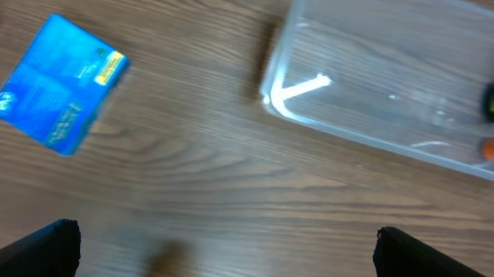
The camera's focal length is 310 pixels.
Q1. Which lateral side of the fingertips, as seen in the photo, is the blue box at (71, 69) on?
A1. left

Q2. Determine whether the container at (391, 54) must move left or right to become horizontally centred in the image.
A2. left

Q3. Would the fingertips go beyond being level with the container at (391, 54) if the gripper moved 5 inches the way it points? (Y/N)
A3. N

